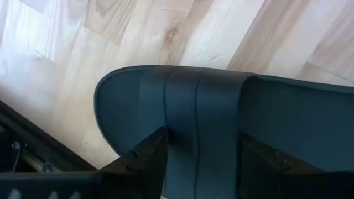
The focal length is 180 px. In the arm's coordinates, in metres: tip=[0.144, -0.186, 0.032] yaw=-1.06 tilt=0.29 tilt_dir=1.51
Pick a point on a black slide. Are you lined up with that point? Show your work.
Black slide: pixel (221, 116)
Where the gripper would land: (194, 132)
Gap right in the image ≈ 0.015 m
Gap up in the image ≈ 0.013 m
Image right, in the arm's axes = (cos(yaw), sin(yaw)) = (cos(-1.06), sin(-1.06)) = (0.489, -0.872)
Image up, in the arm's axes = (-sin(yaw), cos(yaw)) = (0.872, 0.489)
Move = gap right × image right + gap up × image up = 0.015 × (0.489, -0.872) + 0.013 × (0.872, 0.489) = (0.019, -0.007) m
Goal = tip + move = (0.144, -0.186) + (0.019, -0.007) = (0.163, -0.193) m
Distance to move = √(0.019² + (-0.007)²) = 0.02025 m
Lined up (within 0.02 m)? 0.02025 ≥ 0.02, so no
